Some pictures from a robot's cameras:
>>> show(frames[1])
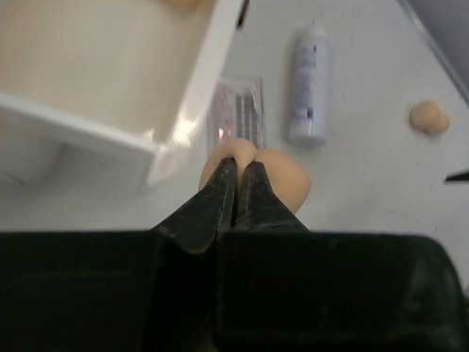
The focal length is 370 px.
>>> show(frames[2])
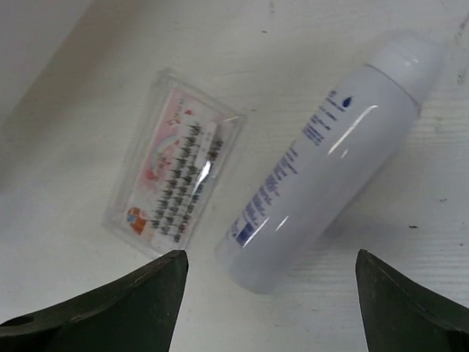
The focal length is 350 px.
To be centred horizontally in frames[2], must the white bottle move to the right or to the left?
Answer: left
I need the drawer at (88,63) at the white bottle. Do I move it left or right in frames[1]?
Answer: right
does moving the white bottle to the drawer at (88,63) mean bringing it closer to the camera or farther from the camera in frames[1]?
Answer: closer
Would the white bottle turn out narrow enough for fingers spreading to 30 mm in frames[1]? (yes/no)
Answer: no
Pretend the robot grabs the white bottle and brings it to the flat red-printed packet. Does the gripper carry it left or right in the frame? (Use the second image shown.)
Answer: left
